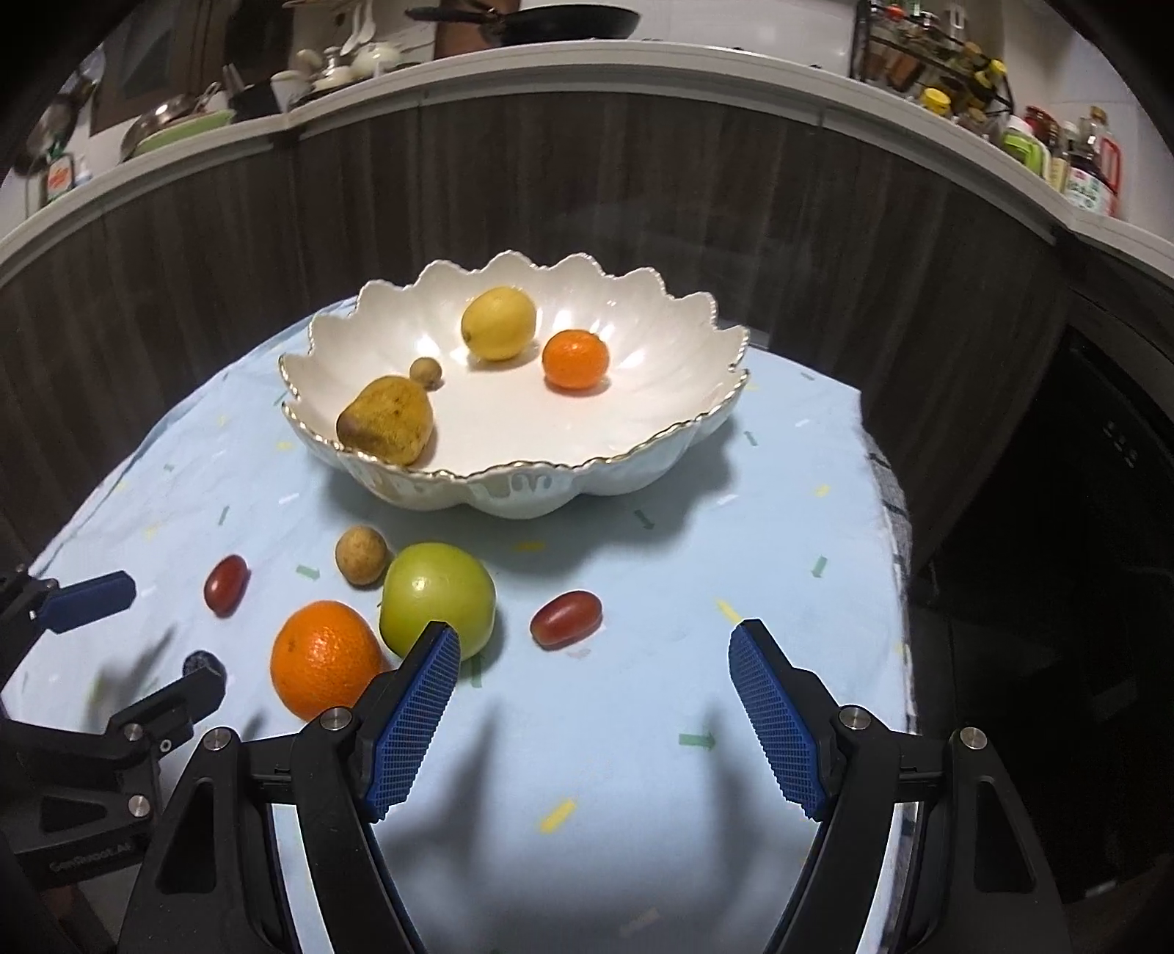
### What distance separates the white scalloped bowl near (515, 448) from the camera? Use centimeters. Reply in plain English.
The range from the camera to the white scalloped bowl near (515, 448) is 25.7 cm.

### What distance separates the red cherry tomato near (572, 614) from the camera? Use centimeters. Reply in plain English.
The range from the camera to the red cherry tomato near (572, 614) is 17.5 cm.

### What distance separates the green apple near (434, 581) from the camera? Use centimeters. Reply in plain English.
The range from the camera to the green apple near (434, 581) is 14.7 cm.

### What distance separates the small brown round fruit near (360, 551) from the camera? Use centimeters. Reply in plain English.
The range from the camera to the small brown round fruit near (360, 551) is 18.0 cm.

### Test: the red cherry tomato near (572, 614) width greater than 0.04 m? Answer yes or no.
No.

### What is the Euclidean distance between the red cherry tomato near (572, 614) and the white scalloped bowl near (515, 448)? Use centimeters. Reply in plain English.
A straight line from the red cherry tomato near (572, 614) to the white scalloped bowl near (515, 448) would be 11.8 cm long.

